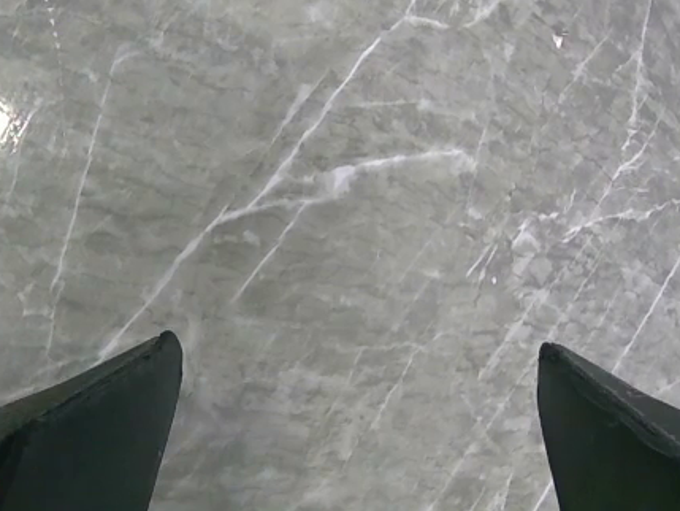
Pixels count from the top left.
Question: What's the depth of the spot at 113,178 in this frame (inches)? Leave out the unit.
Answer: 10.0

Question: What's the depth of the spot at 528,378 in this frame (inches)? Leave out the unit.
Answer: 15.3

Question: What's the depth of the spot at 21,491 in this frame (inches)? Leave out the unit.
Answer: 3.4

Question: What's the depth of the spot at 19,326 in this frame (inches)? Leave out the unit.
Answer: 9.4

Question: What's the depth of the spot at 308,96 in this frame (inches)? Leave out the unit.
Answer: 11.7

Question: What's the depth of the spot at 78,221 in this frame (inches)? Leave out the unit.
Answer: 9.8

